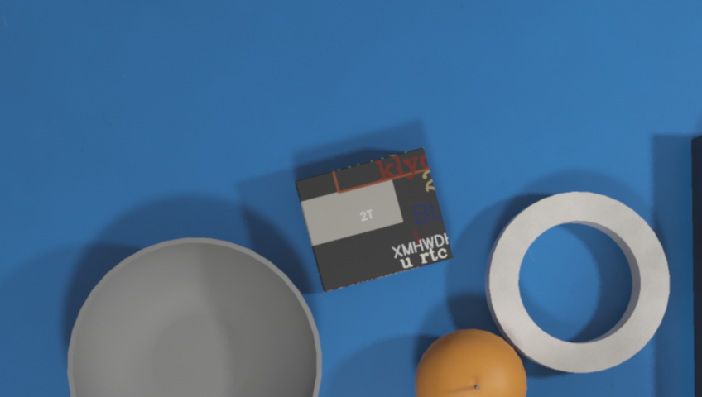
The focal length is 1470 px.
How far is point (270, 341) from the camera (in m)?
0.918
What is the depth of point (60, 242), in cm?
92.6
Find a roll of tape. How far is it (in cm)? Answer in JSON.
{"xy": [640, 262], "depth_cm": 91.1}
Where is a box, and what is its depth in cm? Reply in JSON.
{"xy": [373, 219], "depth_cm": 90.3}
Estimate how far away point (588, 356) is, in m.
0.905
